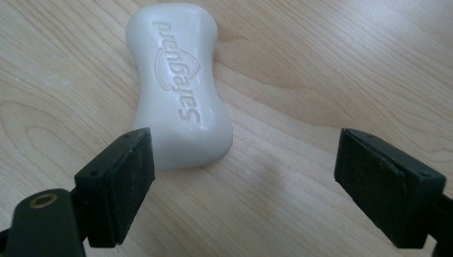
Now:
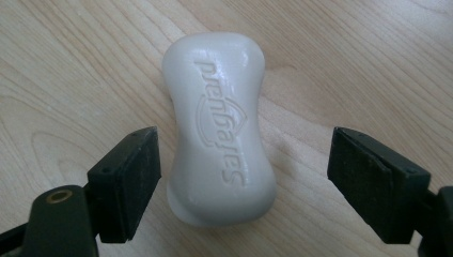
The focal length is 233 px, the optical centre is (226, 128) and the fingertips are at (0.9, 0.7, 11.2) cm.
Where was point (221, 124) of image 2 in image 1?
[176, 71]
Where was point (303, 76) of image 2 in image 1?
[255, 46]
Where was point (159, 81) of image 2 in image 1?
[125, 53]
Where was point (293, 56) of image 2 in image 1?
[245, 29]
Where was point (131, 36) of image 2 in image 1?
[98, 16]
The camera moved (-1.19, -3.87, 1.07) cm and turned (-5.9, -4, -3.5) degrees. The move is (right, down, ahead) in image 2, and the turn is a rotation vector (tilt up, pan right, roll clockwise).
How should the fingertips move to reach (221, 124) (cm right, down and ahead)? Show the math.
Same point in image 1: (176, 71)
Lens distortion: small
With the camera's turn undone = (176, 71) rotated by (5.9, 4, 3.5) degrees = (196, 43)
Shift in y = 43 - 124 = -81 px
Pixels from centre = 43 - 128 = -85 px
Depth = (focal length × move down - pixels from centre × move ahead) / shift = (233 × (-3.87) - (-85) × 1.07) / (-81) = (-901.71 - (-90.95)) / (-81) = -810.76 / (-81) = 10.0 cm
Right of the camera = (x - centre x) × depth / focal length = (221 - 226) × 10.0 / 233 = -0.2 cm
Down from the camera = (y - centre y) × depth / focal length = (124 - 128) × 10.0 / 233 = -0.2 cm
Offset = (right, down, depth) - fingertips = (-0.2, -0.2, 10.0) - (0.9, 0.7, 11.2) = (-1.1, -0.9, -1.2) cm
Between the fingers? maybe
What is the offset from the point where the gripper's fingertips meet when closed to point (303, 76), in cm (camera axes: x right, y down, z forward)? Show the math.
Same point in image 1: (255, 46)
Lens distortion: small
With the camera's turn undone = (255, 46) rotated by (5.9, 4, 3.5) degrees = (279, 19)
Shift in y = 19 - 76 = -57 px
Pixels from centre = 19 - 128 = -109 px
Depth = (focal length × move down - pixels from centre × move ahead) / shift = (233 × (-3.87) - (-109) × 1.07) / (-57) = (-901.71 - (-116.63)) / (-57) = -785.08 / (-57) = 13.8 cm
Right of the camera = (x - centre x) × depth / focal length = (303 - 226) × 13.8 / 233 = 4.6 cm
Down from the camera = (y - centre y) × depth / focal length = (76 - 128) × 13.8 / 233 = -3.1 cm
Offset = (right, down, depth) - fingertips = (4.6, -3.1, 13.8) - (0.9, 0.7, 11.2) = (3.7, -3.8, 2.6) cm
Between the fingers? no
